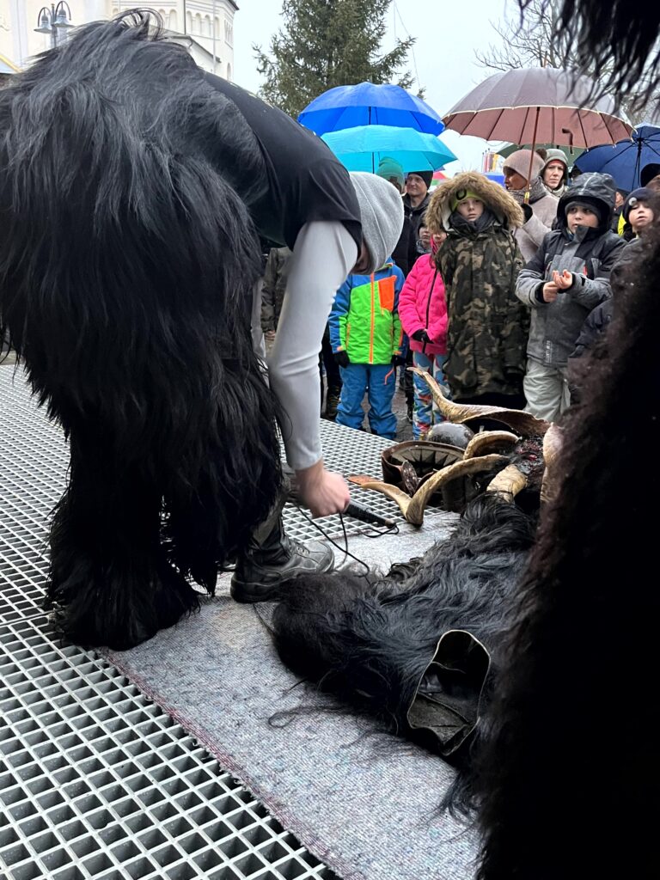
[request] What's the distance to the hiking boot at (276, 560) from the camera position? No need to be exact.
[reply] 3.6 m
